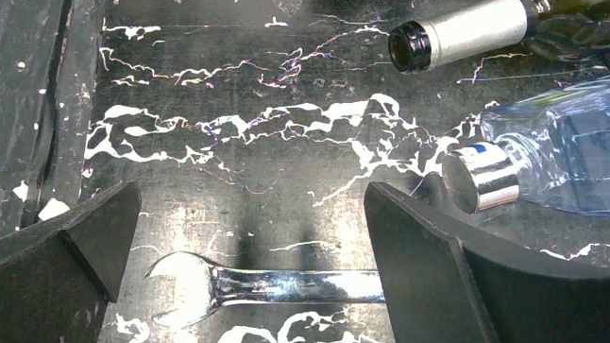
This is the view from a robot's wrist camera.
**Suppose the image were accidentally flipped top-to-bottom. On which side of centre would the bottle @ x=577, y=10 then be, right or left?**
right

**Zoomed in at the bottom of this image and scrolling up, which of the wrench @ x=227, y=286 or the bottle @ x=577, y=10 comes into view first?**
the wrench

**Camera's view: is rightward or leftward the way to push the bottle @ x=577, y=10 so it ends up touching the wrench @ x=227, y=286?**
leftward

